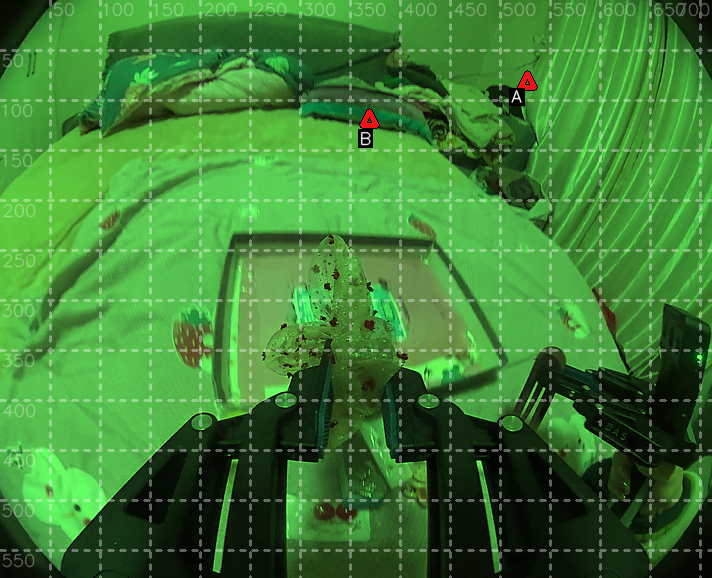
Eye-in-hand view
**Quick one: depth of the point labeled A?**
About 132.1 cm.

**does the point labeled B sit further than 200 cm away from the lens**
No.

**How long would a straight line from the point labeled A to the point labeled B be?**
About 151.6 cm.

